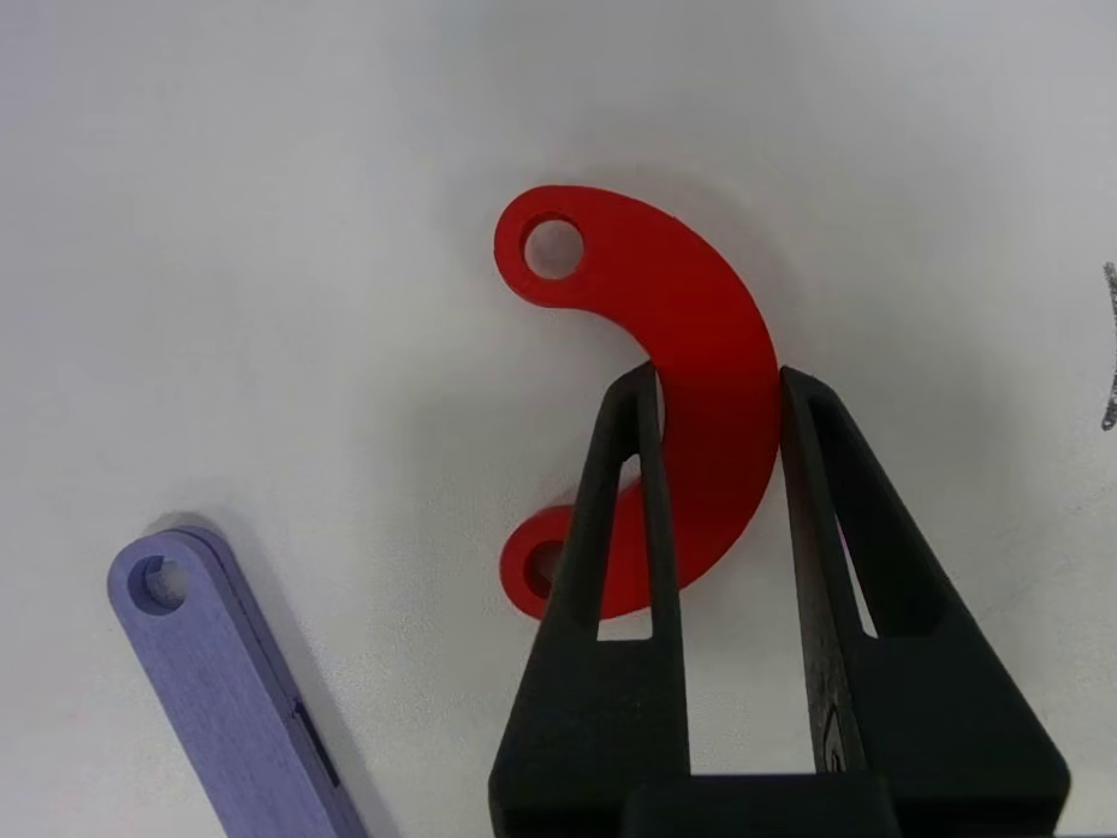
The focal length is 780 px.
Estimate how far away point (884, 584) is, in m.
0.091
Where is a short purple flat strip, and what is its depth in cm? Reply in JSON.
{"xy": [223, 696], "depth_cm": 13.0}
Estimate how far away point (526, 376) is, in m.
0.131
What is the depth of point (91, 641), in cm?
13.7
